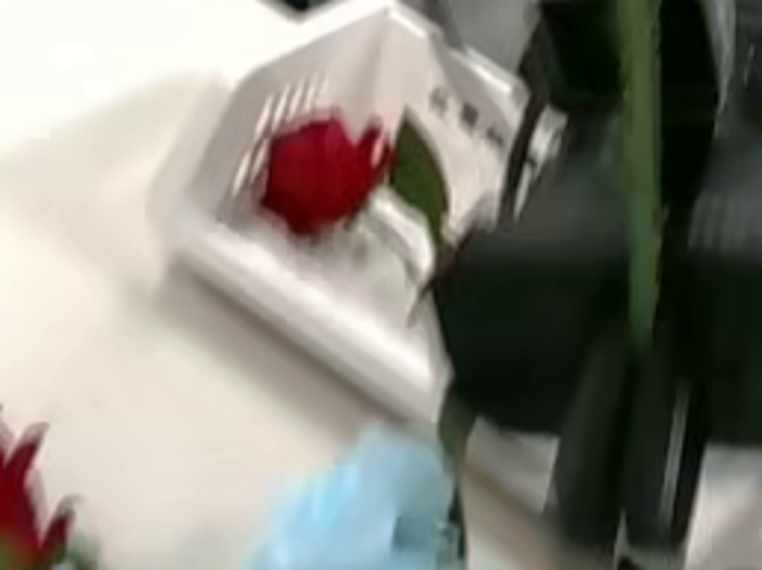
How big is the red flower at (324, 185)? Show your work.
Real size ≈ 7.4 cm
Opposite edges: (317, 234), (335, 115)
Size in the image = √((335 − 317)² + (234 − 115)²) = 120 px
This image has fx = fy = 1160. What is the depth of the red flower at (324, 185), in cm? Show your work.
Distance = focal length × real size / size in the image = 1160 × 7.4 / 120 = 71.5 cm
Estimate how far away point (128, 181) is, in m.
0.699
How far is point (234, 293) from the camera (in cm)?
64.9
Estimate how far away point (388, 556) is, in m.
0.445
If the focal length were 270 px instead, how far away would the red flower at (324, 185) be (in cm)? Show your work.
Distance = focal length × real size / size in the image = 270 × 7.4 / 120 = 16.6 cm
